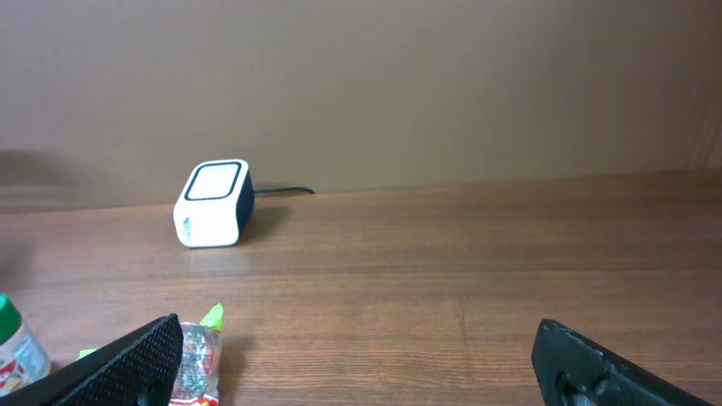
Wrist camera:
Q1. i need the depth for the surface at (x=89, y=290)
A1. Depth: 445 millimetres.

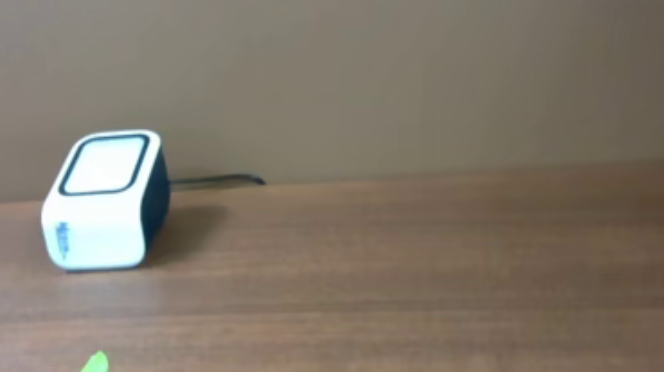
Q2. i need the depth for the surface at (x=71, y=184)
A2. Depth: 518 millimetres.

